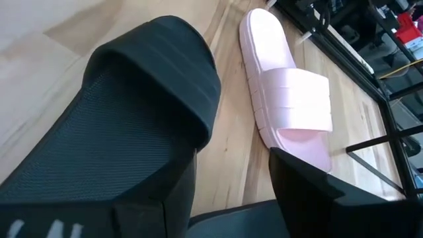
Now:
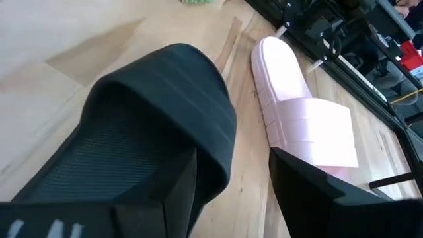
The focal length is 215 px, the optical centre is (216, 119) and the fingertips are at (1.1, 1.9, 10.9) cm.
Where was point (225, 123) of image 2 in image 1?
[210, 90]
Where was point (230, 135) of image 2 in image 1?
[214, 100]
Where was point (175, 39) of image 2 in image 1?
[163, 11]
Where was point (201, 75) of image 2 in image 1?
[188, 46]
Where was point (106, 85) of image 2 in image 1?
[104, 53]
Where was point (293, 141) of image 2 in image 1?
[274, 108]
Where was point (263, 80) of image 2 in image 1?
[249, 52]
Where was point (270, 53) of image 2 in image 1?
[257, 25]
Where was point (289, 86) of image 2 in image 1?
[274, 57]
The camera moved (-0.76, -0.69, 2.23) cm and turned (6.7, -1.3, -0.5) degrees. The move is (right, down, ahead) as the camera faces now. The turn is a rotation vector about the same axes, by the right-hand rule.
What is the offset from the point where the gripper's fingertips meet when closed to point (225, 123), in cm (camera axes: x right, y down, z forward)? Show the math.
Same point in image 1: (210, 90)
Lens distortion: small
Corrected for the turn = (210, 90) rotated by (-6.7, 1.3, 0.5) degrees = (215, 115)
Shift in x = 215 − 225 = -10 px
Pixels from centre = 215 − 216 = -1 px
Depth = (focal length × move right − pixels from centre × move ahead) ÷ shift = (215 × (-0.76) − (-1) × 2.23) ÷ (-10) = (-163.4 − (-2.23)) ÷ (-10) = -161.17 ÷ (-10) = 16.1 cm
Right of the camera = (x − centre x) × depth ÷ focal length = (225 − 216) × 16.1 ÷ 215 = 0.7 cm
Down from the camera = (y − centre y) × depth ÷ focal length = (123 − 119) × 16.1 ÷ 215 = 0.3 cm
From the fingertips = (right, down, depth) − fingertips = (0.7, 0.3, 16.1) − (1.1, 1.9, 10.9) = (-0.4, -1.6, 5.2) cm
Between the fingers? no
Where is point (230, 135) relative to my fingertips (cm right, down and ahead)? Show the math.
Same point in image 1: (214, 100)
Lens distortion: small
Corrected for the turn = (214, 100) rotated by (-6.7, 1.3, 0.5) degrees = (219, 125)
Shift in x = 219 − 230 = -11 px
Pixels from centre = 219 − 216 = 3 px
Depth = (focal length × move right − pixels from centre × move ahead) ÷ shift = (215 × (-0.76) − 3 × 2.23) ÷ (-11) = (-163.4 − 6.69) ÷ (-11) = -170.09 ÷ (-11) = 15.5 cm
Right of the camera = (x − centre x) × depth ÷ focal length = (230 − 216) × 15.5 ÷ 215 = 1.0 cm
Down from the camera = (y − centre y) × depth ÷ focal length = (135 − 119) × 15.5 ÷ 215 = 1.2 cm
From the fingertips = (right, down, depth) − fingertips = (1.0, 1.2, 15.5) − (1.1, 1.9, 10.9) = (-0.1, -0.7, 4.6) cm
Between the fingers? no
